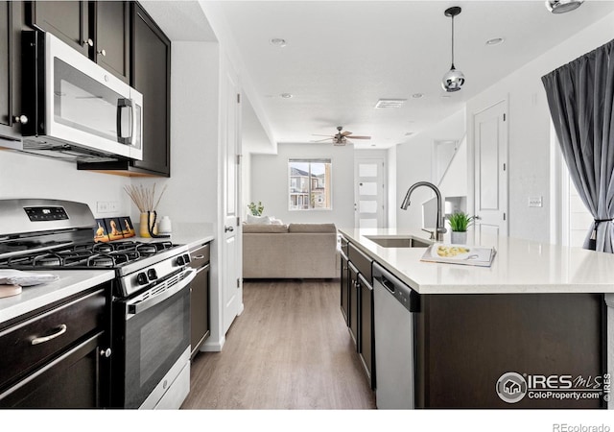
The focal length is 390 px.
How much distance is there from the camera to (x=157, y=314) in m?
1.71

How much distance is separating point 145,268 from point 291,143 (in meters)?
8.05

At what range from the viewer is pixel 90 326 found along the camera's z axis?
1.29 m

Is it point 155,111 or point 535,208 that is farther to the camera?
point 535,208

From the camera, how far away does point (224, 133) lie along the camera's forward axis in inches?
120

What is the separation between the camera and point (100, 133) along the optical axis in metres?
1.91

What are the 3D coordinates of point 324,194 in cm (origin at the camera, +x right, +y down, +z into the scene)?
(44, -53, 956)

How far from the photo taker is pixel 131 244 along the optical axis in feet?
6.84

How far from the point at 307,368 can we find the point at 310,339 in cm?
57

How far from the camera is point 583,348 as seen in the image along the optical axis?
3.84 ft

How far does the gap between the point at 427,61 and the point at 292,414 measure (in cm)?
399

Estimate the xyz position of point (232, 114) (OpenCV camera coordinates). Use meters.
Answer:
(-0.65, -0.89, 3.41)

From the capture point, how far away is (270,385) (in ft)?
7.51

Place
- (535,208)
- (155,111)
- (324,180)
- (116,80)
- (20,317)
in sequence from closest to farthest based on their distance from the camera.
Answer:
1. (20,317)
2. (116,80)
3. (155,111)
4. (535,208)
5. (324,180)

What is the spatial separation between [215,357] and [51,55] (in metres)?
2.07

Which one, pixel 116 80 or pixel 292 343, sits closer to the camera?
pixel 116 80

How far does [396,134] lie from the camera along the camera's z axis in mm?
8109

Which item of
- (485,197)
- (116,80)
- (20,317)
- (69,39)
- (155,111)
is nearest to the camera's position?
(20,317)

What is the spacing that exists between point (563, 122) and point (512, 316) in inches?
120

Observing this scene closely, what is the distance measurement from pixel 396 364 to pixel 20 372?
1159mm

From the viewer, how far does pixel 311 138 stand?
8586 millimetres

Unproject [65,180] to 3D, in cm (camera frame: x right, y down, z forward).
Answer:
(-140, -21, 225)
